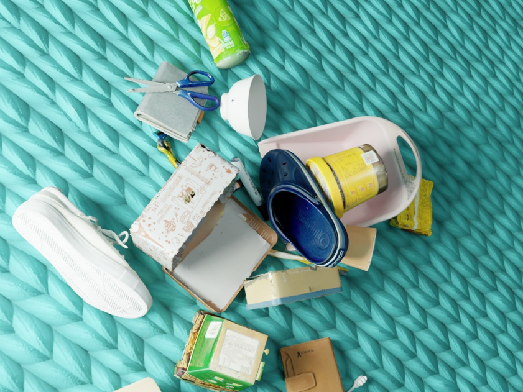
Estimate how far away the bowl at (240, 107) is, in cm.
104.0
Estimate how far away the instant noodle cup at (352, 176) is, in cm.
101.5
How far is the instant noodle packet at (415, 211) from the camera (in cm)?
119.8
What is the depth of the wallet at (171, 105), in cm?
100.1
